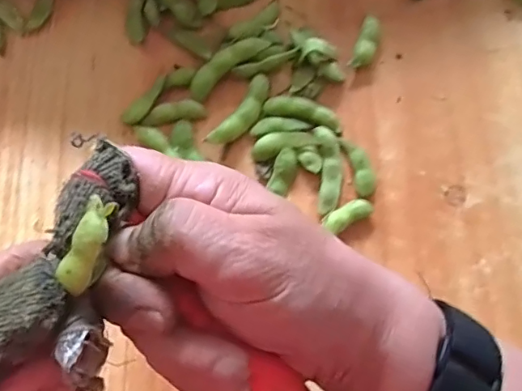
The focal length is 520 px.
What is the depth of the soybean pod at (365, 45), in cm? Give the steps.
Endpoints: (376, 17), (356, 68)
True span ≈ 3.5 cm
Apparent span = √((376 - 356)² + (68 - 17)²) = 55 px
Depth = focal length × true span / apparent span = 520 × 3.5 / 55 = 33.1 cm
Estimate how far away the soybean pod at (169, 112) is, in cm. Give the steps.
Endpoints: (140, 123), (207, 113)
True span ≈ 4.0 cm
Apparent span = √((207 - 140)² + (123 - 113)²) = 68 px
Depth = focal length × true span / apparent span = 520 × 4.0 / 68 = 30.6 cm
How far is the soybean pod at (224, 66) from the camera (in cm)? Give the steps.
Endpoints: (190, 96), (259, 38)
True span ≈ 5.5 cm
Apparent span = √((259 - 190)² + (96 - 38)²) = 90 px
Depth = focal length × true span / apparent span = 520 × 5.5 / 90 = 31.8 cm
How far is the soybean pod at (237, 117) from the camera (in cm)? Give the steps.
Endpoints: (267, 76), (213, 144)
True span ≈ 5.1 cm
Apparent span = √((267 - 213)² + (144 - 76)²) = 87 px
Depth = focal length × true span / apparent span = 520 × 5.1 / 87 = 30.5 cm
